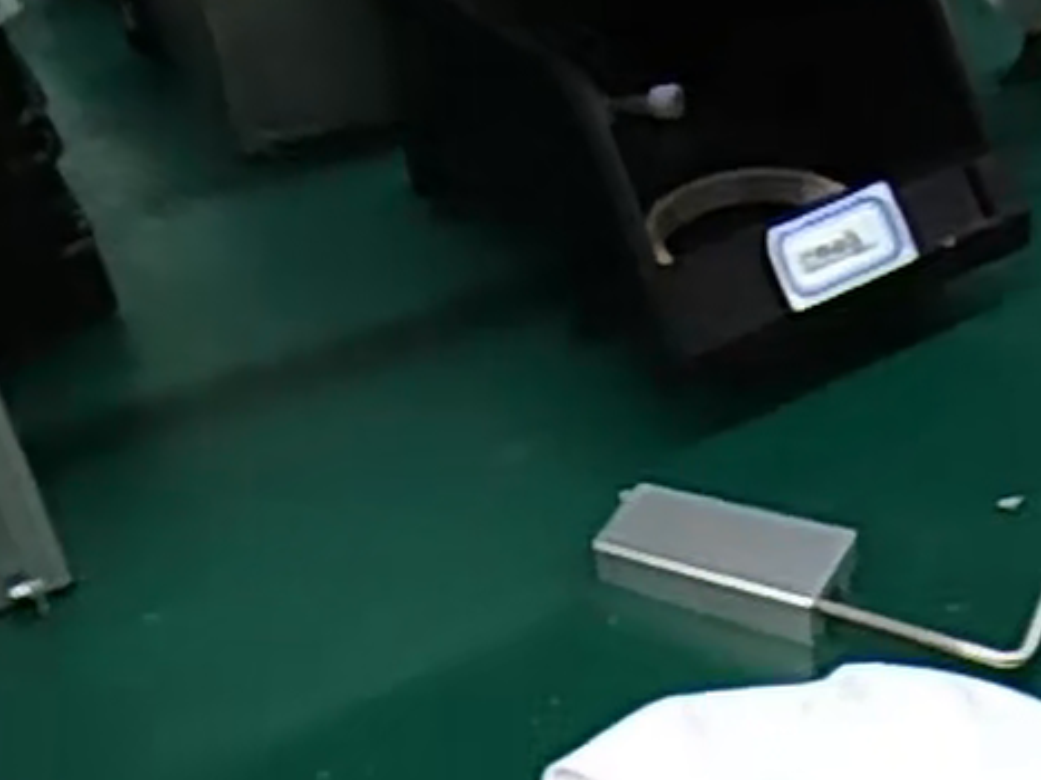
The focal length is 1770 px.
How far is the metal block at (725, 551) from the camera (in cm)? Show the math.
Endpoints: (604, 523), (837, 591)
True size ≈ 7.8 cm
Apparent size = √((837 - 604)² + (591 - 523)²) = 243 px
Depth = focal length × true size / apparent size = 1770 × 7.8 / 243 = 56.8 cm
